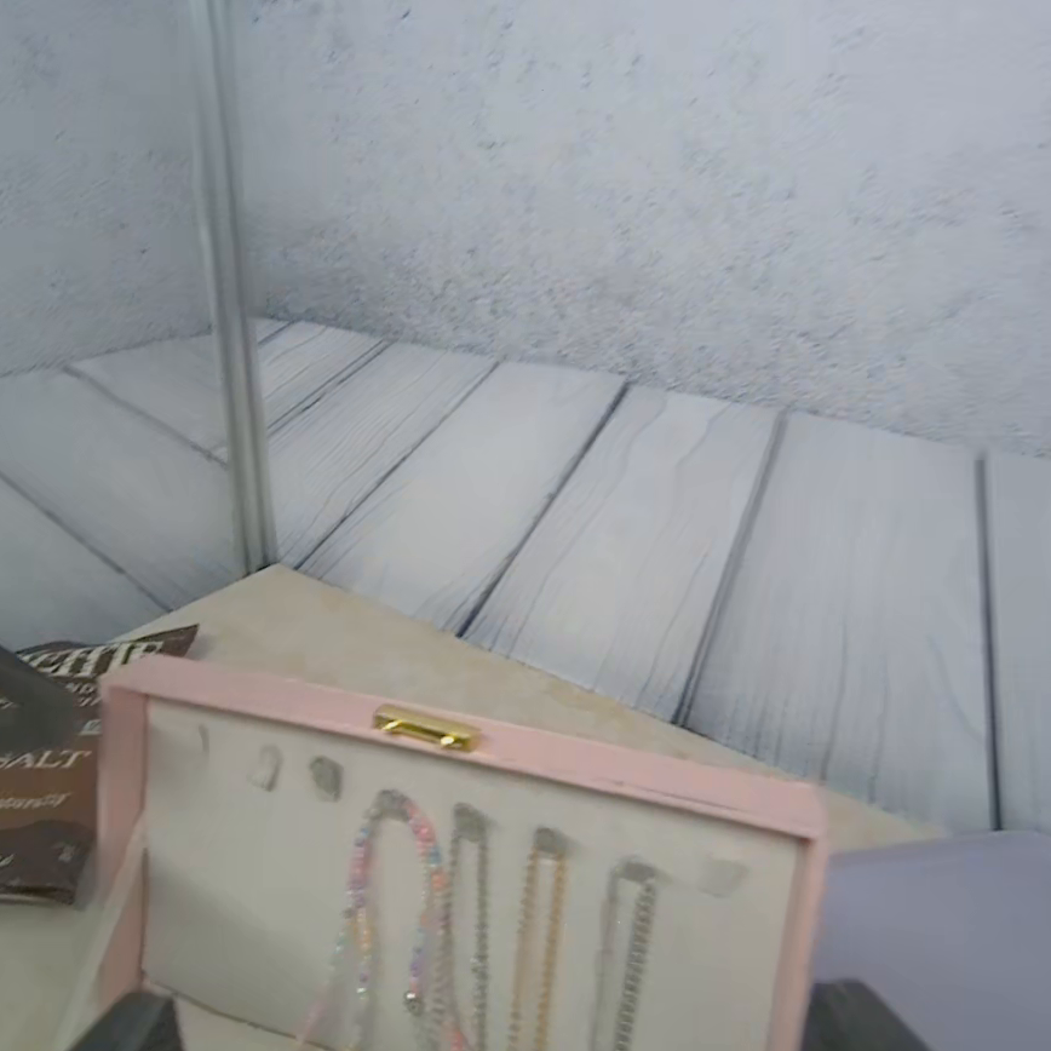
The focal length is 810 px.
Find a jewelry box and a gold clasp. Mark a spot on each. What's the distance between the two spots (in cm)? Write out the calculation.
Jewelry box: pixel (333, 834), depth ≈ 27.5 cm
Gold clasp: pixel (406, 723), depth ≈ 25.6 cm
Gap in the image plane ≈ 4.7 cm
Depth gap = 27.5 - 25.6 = 1.9 cm
Distance = √(gap in the image plane² + depth gap²) = √(4.7² + 1.9²) = 5.1 cm
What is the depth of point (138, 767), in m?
0.28
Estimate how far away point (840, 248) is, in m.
0.52
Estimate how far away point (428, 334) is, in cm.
71.5
